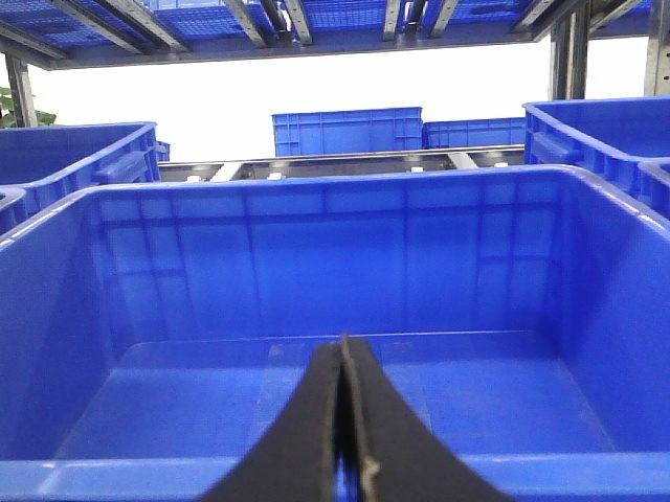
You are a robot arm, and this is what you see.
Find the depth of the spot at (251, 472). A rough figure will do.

7 centimeters

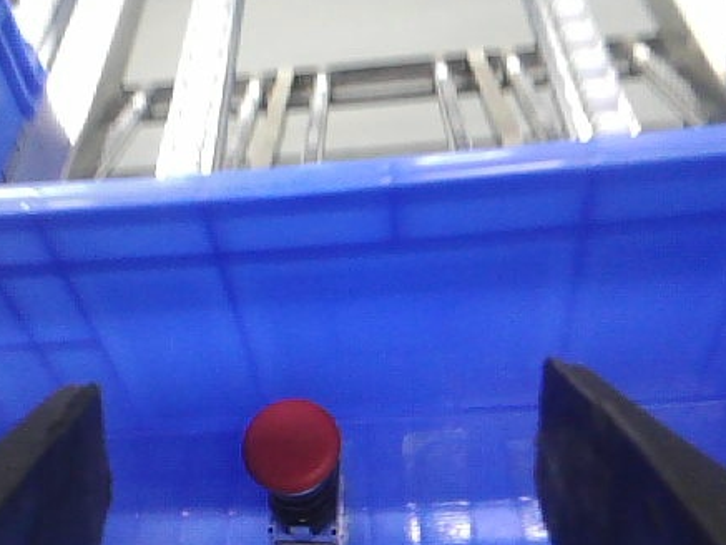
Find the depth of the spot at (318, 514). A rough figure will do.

35 centimeters

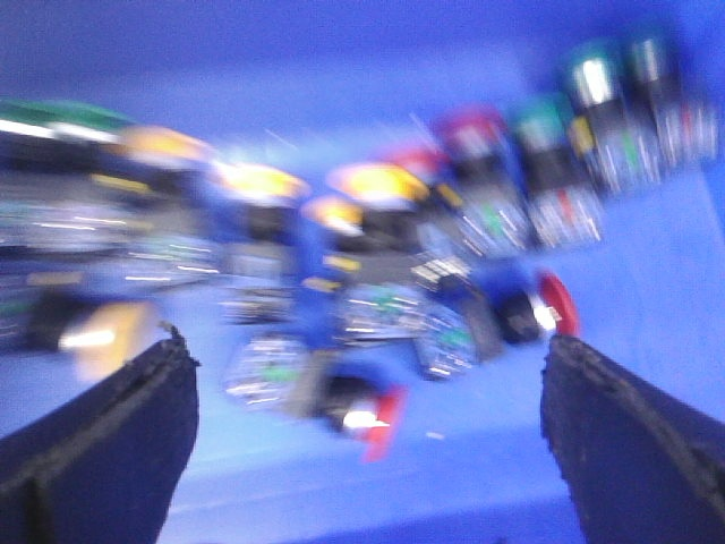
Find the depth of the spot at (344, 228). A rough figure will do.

26 centimeters

